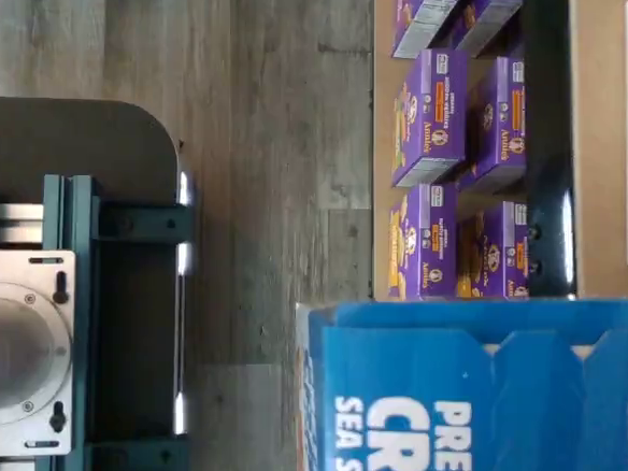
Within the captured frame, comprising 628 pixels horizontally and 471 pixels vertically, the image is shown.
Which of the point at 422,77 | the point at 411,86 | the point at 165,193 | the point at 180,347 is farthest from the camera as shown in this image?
the point at 411,86

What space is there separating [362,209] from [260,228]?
0.550 feet

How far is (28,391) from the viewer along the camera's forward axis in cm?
57.3

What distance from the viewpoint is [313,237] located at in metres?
1.037

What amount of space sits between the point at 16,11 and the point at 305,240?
57.9 cm

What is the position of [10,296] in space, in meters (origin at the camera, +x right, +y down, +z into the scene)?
(-0.276, 0.056, 0.602)

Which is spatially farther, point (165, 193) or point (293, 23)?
point (293, 23)

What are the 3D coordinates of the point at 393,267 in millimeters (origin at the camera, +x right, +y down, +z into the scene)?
(114, 46, 926)

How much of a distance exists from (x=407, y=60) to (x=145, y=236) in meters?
0.540

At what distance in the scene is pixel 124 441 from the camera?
2.091ft

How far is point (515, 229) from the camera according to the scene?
30.58 inches

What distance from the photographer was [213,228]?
1.028 metres

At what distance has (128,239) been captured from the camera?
0.662 meters

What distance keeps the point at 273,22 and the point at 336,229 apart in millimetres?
354

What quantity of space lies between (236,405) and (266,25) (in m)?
0.610

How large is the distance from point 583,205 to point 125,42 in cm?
89.6

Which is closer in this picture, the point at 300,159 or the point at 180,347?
the point at 180,347

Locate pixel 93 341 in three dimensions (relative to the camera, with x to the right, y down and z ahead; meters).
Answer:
(-0.214, 0.103, 0.636)

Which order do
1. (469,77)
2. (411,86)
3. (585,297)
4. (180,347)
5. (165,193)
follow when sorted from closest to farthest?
(585,297) < (165,193) < (180,347) < (411,86) < (469,77)

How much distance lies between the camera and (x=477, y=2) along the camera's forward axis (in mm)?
876

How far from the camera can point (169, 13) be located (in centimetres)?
106.4

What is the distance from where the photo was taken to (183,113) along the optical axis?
1.046m

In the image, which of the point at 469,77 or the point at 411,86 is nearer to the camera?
the point at 411,86
